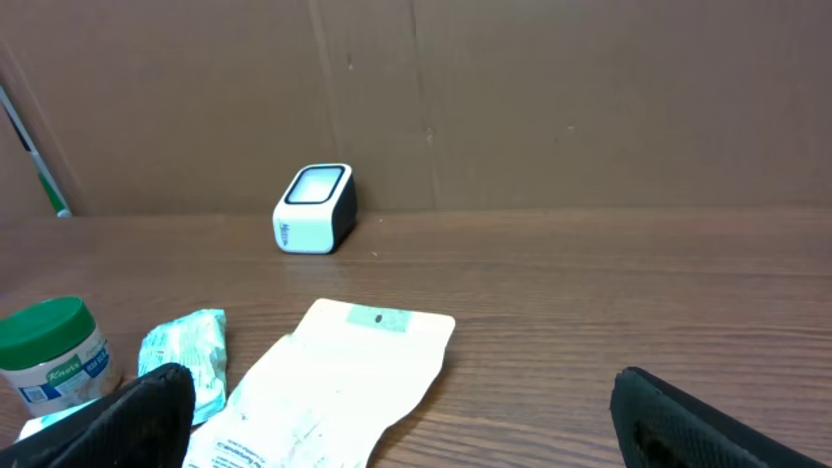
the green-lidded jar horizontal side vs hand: Left.
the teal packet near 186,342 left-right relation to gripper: Left.
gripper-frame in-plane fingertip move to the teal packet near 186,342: 20.3 cm left; 17.4 cm down.
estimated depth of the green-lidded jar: 32.7 cm.
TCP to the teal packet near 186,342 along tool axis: 22.6 cm.
